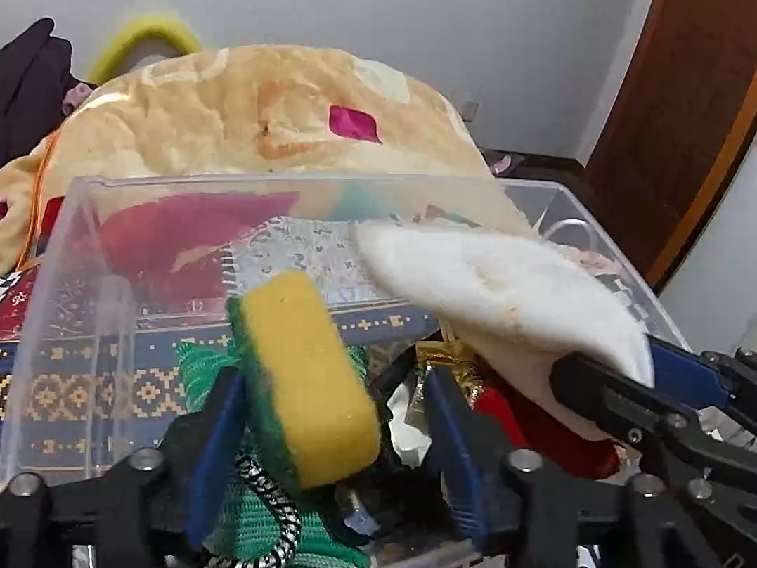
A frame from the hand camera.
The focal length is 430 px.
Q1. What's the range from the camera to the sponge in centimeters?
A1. 10.6 cm

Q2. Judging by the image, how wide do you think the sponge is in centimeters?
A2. 3.1 cm

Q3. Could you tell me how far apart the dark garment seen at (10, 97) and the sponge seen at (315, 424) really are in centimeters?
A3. 73.9 cm

